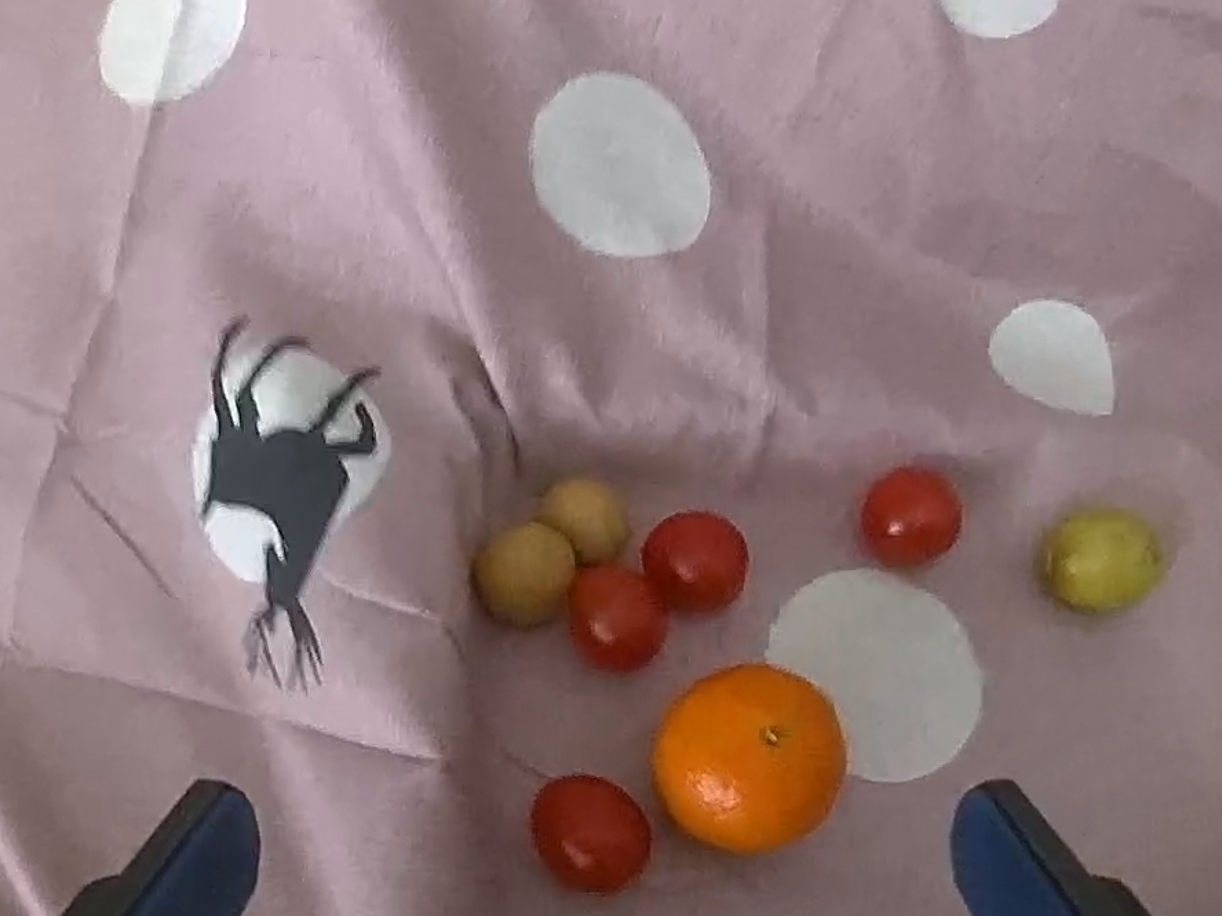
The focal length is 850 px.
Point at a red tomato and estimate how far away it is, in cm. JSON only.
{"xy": [587, 828], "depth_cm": 18.2}
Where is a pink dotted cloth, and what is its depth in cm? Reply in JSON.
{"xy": [748, 81], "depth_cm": 26.4}
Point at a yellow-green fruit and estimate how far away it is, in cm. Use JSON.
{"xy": [1100, 561], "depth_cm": 24.0}
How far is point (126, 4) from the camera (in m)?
0.23
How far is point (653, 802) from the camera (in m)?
0.21
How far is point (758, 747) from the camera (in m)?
0.18
